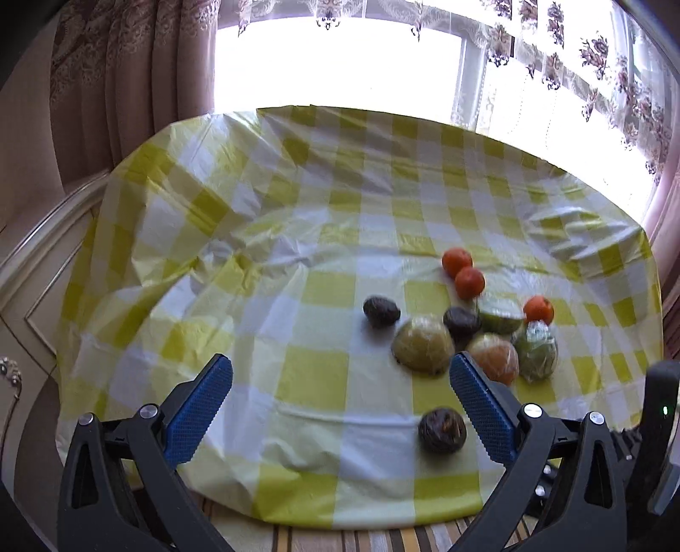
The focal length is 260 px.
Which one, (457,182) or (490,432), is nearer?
(490,432)

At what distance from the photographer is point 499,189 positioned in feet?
1.596

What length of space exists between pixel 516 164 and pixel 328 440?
0.681 metres

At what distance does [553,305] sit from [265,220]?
0.467 meters

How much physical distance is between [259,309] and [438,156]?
492 millimetres

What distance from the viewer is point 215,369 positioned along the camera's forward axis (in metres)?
0.093

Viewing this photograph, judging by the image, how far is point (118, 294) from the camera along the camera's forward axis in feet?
0.691

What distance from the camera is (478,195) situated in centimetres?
48.0

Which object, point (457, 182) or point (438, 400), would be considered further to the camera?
point (457, 182)

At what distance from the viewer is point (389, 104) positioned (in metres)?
0.523

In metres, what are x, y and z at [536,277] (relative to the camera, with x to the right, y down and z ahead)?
(0.323, -0.009, 0.346)

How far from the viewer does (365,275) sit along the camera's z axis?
317 mm

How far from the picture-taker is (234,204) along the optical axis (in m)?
0.363

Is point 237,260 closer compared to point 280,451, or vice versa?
point 280,451

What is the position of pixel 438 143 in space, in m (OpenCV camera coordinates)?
(0.216, -0.311, 0.499)

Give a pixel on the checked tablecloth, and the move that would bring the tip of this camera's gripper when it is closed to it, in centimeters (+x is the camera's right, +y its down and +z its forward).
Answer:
(212, 297), offset (-13.8, -1.9, 12.6)

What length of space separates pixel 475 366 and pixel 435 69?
727 millimetres

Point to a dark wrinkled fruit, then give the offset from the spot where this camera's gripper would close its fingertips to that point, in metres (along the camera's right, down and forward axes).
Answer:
(442, 429), offset (0.075, 0.074, 0.031)

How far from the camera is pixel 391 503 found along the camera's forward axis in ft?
0.435
